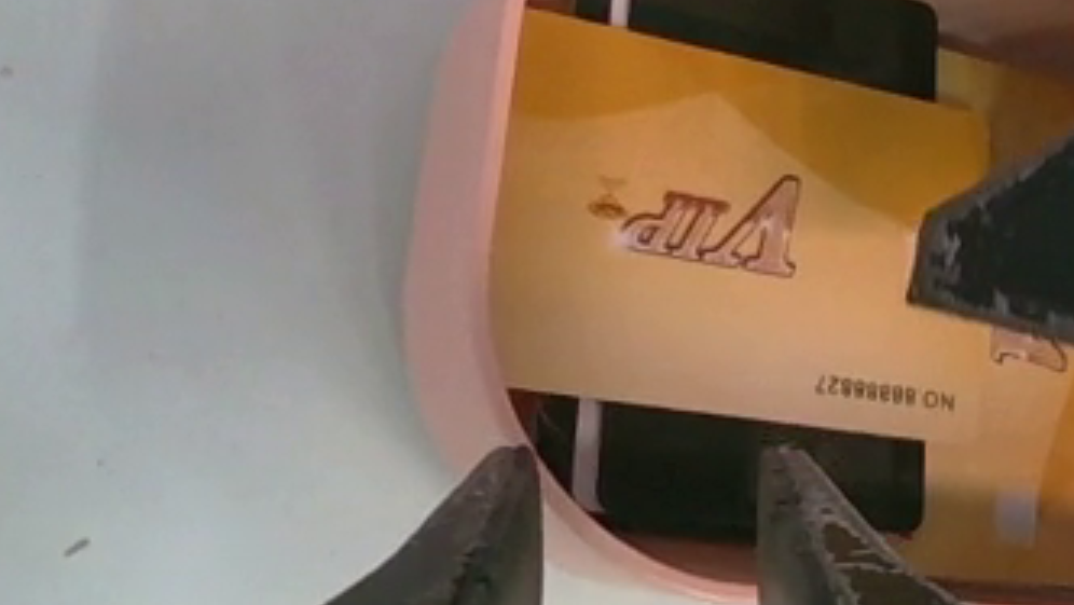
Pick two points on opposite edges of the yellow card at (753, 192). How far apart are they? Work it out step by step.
Real size ≈ 5.3 cm
Endpoints: (725, 412), (770, 66)
Size in pixels = sqrt((770 - 725)^2 + (412 - 66)^2) = 349 px
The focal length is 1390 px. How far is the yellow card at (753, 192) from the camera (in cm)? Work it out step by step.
Distance = focal length * real size / size in pixels = 1390 * 5.3 / 349 = 21.1 cm
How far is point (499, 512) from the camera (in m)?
0.122
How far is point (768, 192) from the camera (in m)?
0.209
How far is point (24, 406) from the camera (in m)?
0.175
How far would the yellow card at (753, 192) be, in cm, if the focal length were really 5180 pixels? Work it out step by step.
Distance = focal length * real size / size in pixels = 5180 * 5.3 / 349 = 78.7 cm
